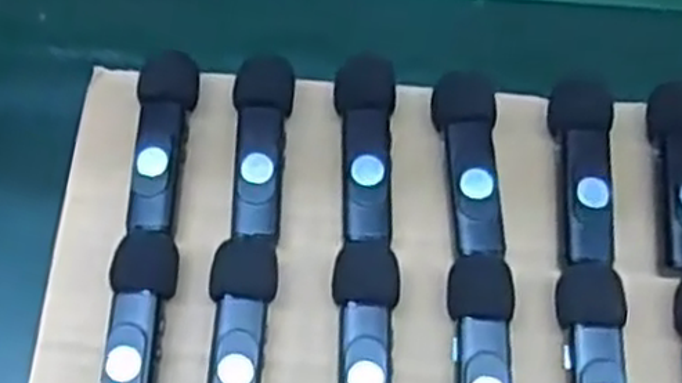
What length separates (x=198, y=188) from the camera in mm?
307

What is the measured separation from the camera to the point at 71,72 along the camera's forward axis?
13.40 inches

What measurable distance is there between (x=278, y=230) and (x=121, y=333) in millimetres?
58

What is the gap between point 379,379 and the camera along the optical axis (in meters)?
0.27

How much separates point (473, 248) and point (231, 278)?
74mm

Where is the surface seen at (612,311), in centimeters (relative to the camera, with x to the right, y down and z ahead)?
(7.8, 3.5, 28.1)

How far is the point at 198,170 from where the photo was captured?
309mm

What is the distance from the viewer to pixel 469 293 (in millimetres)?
282

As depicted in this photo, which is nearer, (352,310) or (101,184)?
(352,310)

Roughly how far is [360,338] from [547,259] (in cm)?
6.8

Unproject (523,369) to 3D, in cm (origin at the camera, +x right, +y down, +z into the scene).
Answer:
(5.4, 5.4, 28.7)

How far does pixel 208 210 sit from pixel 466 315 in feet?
0.29

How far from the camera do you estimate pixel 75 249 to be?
0.30 m

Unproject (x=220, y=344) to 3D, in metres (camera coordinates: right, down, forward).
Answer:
(-0.035, 0.045, 0.269)

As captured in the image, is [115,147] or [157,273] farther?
[115,147]

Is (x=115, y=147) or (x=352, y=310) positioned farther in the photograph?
(x=115, y=147)

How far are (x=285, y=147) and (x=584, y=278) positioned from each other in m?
0.10

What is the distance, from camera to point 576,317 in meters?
0.28

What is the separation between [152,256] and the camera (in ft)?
0.93

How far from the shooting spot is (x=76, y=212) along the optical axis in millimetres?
301
